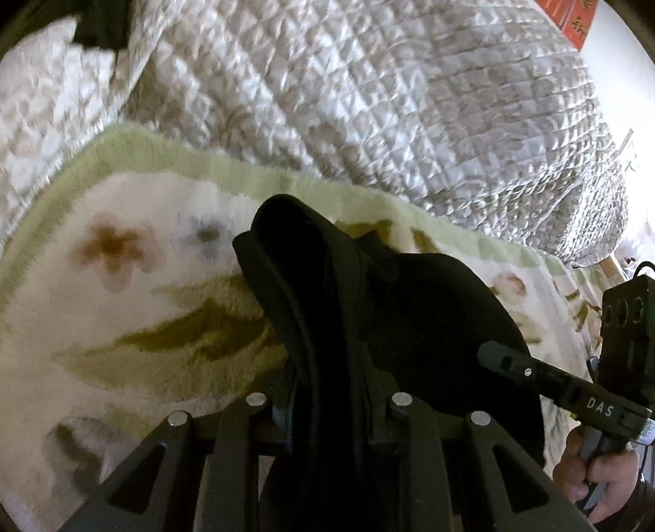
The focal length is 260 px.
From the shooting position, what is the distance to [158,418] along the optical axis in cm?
9.6

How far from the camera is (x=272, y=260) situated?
0.121 m

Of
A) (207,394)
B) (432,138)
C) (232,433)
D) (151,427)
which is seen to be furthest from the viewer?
(432,138)

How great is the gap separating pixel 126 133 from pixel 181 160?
0.084m

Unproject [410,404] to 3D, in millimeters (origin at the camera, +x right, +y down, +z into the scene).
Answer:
(27, 44, 72)

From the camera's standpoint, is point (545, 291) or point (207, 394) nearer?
point (207, 394)

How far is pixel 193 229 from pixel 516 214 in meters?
0.579

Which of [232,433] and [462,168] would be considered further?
[462,168]

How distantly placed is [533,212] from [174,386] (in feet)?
2.146

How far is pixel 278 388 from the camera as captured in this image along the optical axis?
0.271ft

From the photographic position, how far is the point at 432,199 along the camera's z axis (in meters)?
0.385

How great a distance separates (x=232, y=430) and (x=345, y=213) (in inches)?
9.87

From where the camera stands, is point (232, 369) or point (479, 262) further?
point (479, 262)

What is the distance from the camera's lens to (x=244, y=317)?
16.1cm

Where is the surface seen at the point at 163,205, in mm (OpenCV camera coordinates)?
(-139, -53, 186)

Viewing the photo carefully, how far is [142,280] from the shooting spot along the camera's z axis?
0.457ft

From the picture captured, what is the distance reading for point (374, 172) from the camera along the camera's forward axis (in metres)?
0.342

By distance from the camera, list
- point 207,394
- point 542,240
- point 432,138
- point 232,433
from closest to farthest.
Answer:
point 232,433, point 207,394, point 432,138, point 542,240

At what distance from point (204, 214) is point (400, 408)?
0.204 metres

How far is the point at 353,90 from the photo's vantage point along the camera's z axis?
0.896 feet

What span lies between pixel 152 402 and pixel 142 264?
93 mm

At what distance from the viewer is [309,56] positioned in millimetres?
236

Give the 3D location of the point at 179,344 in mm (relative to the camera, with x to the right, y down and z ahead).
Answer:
(-85, 44, 128)
